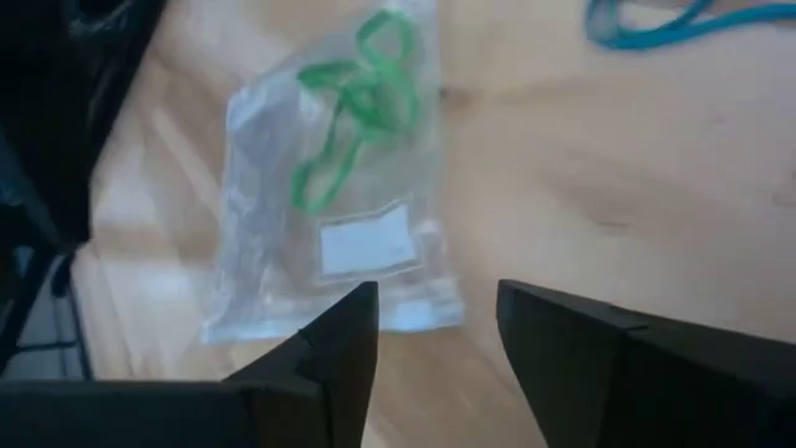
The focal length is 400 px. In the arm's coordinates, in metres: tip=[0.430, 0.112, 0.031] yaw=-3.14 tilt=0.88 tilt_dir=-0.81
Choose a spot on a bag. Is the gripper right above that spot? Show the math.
Bag: at (330, 222)
Where the gripper would land: (498, 300)
Offset right in the picture ≈ -0.084 m
Offset up in the picture ≈ 0.040 m
Picture right, in the arm's axes = (cos(yaw), sin(yaw)) = (cos(-3.14), sin(-3.14)) = (-1.000, -0.002)
Picture up, in the arm's axes = (-sin(yaw), cos(yaw)) = (0.002, -1.000)
Move = offset right × picture right + offset up × picture up = -0.084 × (-1.000, -0.002) + 0.040 × (0.002, -1.000) = (0.084, -0.040) m
New position = tip + move = (0.430, 0.112) + (0.084, -0.040) = (0.514, 0.072) m
Distance to move = √(0.084² + (-0.040)²) = 0.093 m
Lined up (within 0.02 m)? 0.093 ≥ 0.02, so no
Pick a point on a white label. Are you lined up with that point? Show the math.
White label: at (366, 244)
Where the gripper would land: (498, 300)
Offset right in the picture ≈ -0.060 m
Offset up in the picture ≈ 0.026 m
Picture right, in the arm's axes = (cos(yaw), sin(yaw)) = (cos(-3.14), sin(-3.14)) = (-1.000, -0.002)
Picture up, in the arm's axes = (-sin(yaw), cos(yaw)) = (0.002, -1.000)
Move = offset right × picture right + offset up × picture up = -0.060 × (-1.000, -0.002) + 0.026 × (0.002, -1.000) = (0.060, -0.026) m
New position = tip + move = (0.430, 0.112) + (0.060, -0.026) = (0.490, 0.086) m
Distance to move = √(0.060² + (-0.026)²) = 0.065 m
Lined up (within 0.02 m)? 0.065 ≥ 0.02, so no
